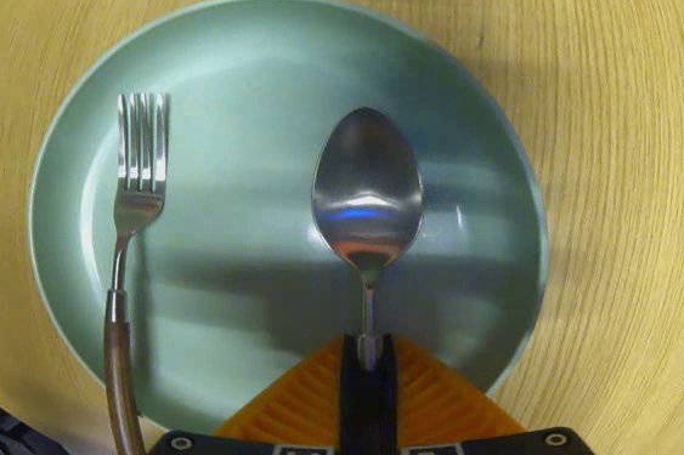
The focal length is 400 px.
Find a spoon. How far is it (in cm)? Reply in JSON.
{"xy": [367, 189], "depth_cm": 13.6}
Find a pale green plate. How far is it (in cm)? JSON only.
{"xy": [265, 62], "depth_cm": 14.7}
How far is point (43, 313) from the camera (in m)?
0.163
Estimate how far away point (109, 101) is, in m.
0.137
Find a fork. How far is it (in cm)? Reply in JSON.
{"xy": [141, 107], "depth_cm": 14.5}
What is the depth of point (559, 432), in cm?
6.3
